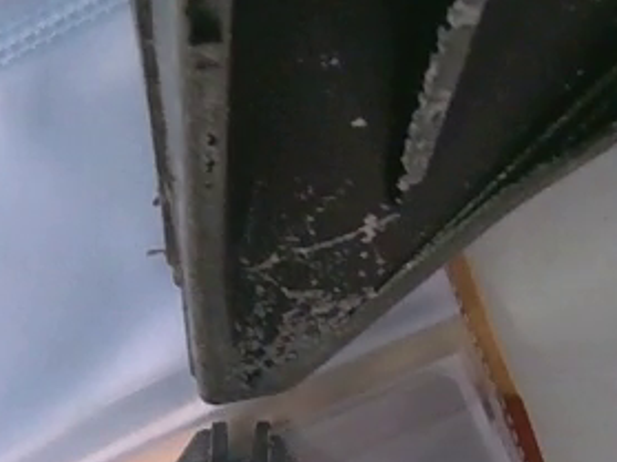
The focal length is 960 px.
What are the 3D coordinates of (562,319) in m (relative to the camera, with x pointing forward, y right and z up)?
(0.159, 0.042, -0.015)

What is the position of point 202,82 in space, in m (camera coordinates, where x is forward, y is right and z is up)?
(0.077, -0.009, 0.012)

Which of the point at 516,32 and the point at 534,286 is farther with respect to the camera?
the point at 534,286

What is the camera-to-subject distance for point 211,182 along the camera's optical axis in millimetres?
88

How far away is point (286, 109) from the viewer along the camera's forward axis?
0.283 ft

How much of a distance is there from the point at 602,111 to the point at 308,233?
0.104ft

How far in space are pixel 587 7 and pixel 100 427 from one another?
95 mm

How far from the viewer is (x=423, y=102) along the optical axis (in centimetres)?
9.0

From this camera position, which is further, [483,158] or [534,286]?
[534,286]

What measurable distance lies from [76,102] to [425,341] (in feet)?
0.211

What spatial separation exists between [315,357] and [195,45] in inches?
2.10

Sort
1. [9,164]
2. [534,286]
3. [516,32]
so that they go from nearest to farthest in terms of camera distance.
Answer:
[516,32]
[9,164]
[534,286]

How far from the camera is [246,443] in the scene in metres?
0.149

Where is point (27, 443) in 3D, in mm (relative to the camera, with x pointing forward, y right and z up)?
(144, -44, -33)

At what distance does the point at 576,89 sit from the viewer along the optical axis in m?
0.098

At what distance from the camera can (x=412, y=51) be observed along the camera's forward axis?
0.086 metres

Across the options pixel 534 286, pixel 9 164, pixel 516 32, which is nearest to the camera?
pixel 516 32

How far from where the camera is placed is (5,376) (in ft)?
0.460

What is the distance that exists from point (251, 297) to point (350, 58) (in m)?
0.032

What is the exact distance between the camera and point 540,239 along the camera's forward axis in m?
0.154

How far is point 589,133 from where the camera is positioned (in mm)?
99

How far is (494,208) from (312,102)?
0.029 metres
